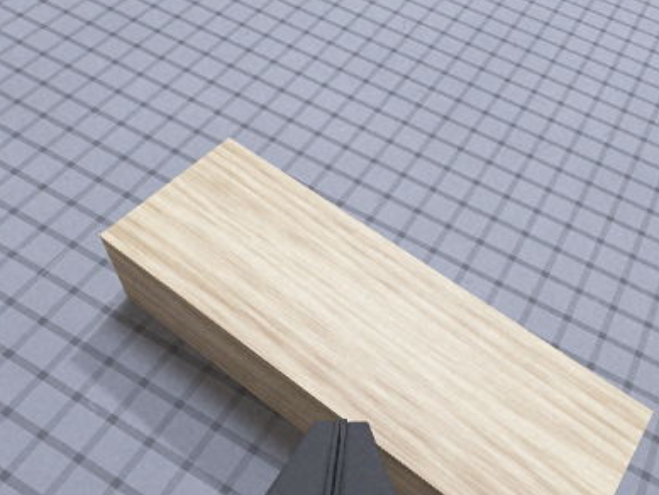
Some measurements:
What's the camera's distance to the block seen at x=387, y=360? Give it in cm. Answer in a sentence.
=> Measured from the camera, the block seen at x=387, y=360 is 16.2 cm away.
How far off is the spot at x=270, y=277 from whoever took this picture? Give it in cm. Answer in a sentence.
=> The picture puts the spot at x=270, y=277 at a depth of 17.6 cm.
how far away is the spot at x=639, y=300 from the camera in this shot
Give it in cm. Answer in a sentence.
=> Looking through the camera, the spot at x=639, y=300 is about 21.4 cm away.
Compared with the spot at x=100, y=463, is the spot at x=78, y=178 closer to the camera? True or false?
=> false
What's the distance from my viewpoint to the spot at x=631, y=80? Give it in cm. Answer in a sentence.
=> The spot at x=631, y=80 lies at roughly 28.6 cm from the camera.
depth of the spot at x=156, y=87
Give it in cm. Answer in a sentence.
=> As far as I can tell, the spot at x=156, y=87 is 26.7 cm from the camera.
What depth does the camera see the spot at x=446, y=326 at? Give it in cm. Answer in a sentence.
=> The spot at x=446, y=326 lies at roughly 16.9 cm from the camera.
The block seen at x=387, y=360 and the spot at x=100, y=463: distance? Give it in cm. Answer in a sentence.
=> The distance of the block seen at x=387, y=360 from the spot at x=100, y=463 is about 8.5 cm.
